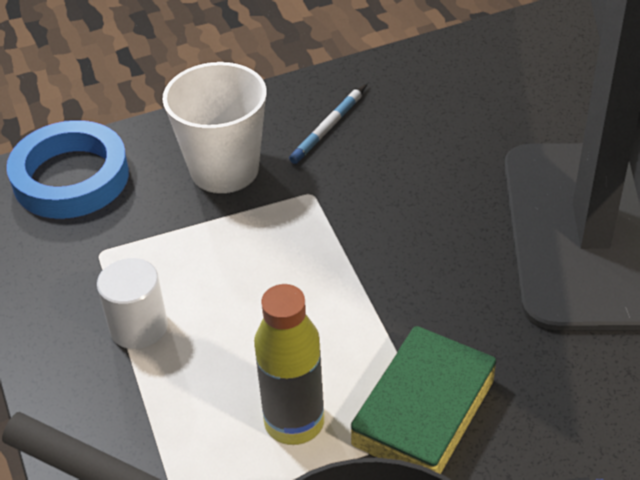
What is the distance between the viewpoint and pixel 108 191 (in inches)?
40.57

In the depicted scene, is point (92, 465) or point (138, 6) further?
point (138, 6)

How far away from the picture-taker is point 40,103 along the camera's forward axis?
2411 mm

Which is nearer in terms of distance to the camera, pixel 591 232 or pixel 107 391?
pixel 107 391

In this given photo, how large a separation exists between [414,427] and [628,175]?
0.350m

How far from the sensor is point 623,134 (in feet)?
2.859

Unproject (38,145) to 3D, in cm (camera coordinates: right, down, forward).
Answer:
(-26.5, -8.9, 106.6)

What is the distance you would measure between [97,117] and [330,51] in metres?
0.529

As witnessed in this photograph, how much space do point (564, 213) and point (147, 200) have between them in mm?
375

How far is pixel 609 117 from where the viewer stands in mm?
860

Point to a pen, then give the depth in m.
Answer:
(326,125), 1.090 m

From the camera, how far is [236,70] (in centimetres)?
102.9

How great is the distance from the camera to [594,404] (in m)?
0.864

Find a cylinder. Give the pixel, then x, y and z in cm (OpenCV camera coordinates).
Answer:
(133, 303), at (-14.4, 4.9, 87.8)

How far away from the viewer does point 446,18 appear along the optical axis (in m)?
2.570

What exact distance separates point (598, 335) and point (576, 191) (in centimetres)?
13.8

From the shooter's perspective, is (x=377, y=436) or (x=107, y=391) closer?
(x=377, y=436)

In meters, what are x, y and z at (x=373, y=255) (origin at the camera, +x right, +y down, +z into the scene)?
(0.046, 0.013, 0.981)

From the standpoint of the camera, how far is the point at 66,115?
238.0cm
